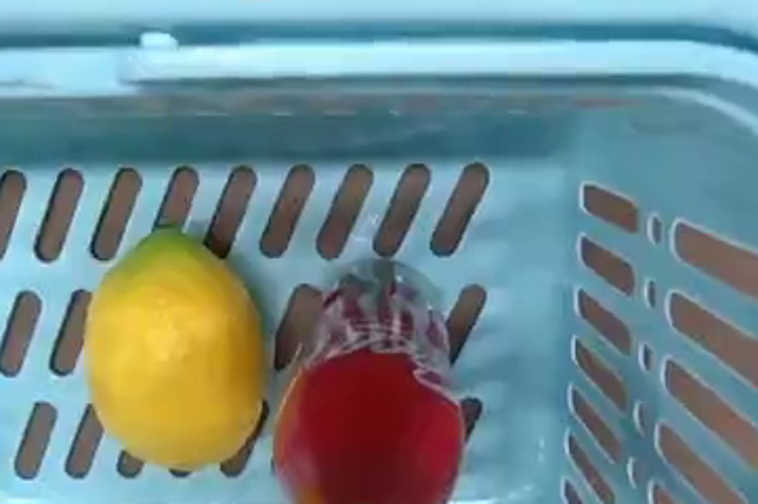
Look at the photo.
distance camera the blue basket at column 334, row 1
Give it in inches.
4.7 inches.
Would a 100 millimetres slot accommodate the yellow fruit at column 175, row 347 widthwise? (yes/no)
Yes.
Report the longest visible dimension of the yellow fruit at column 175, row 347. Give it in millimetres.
87 millimetres.
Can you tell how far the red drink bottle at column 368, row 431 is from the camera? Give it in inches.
7.4 inches.
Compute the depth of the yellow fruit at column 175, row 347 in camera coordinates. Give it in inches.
10.5 inches.
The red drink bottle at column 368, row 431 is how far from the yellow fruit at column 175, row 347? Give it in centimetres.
10.4 centimetres.
